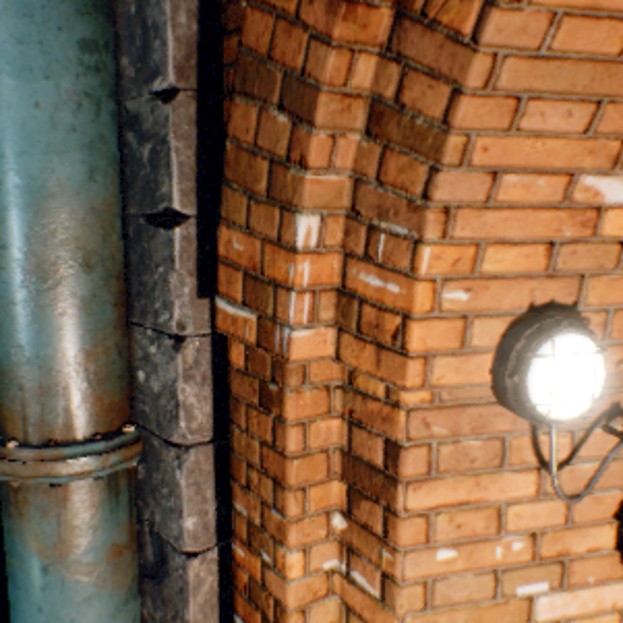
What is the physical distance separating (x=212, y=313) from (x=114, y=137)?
0.72m

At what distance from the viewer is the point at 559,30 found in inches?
51.3

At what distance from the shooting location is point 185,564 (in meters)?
2.29

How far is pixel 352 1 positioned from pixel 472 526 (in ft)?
4.28

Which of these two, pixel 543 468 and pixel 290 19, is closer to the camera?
pixel 290 19

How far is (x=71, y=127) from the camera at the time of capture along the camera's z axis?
218 centimetres

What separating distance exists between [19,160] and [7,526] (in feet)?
4.34

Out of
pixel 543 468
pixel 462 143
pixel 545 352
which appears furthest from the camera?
pixel 543 468

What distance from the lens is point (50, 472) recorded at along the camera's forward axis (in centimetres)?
224

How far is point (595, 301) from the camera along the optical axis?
1652 mm

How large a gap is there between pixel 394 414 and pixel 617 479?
2.26 feet

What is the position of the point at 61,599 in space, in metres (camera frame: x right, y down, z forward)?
(-0.91, 1.05, 2.39)

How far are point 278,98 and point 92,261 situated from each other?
0.99 meters

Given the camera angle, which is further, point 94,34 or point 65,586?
point 65,586

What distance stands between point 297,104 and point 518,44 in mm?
527

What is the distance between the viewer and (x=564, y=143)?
1.46 meters

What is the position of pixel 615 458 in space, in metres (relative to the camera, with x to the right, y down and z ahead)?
(0.83, 0.40, 1.81)

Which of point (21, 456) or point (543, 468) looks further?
point (21, 456)

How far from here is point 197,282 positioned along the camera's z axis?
218 centimetres

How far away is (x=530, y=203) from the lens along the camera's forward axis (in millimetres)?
1511

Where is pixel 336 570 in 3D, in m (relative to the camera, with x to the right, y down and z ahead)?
(0.07, 0.77, 1.95)

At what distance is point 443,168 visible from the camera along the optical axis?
1411mm

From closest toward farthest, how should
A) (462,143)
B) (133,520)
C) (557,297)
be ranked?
(462,143) → (557,297) → (133,520)
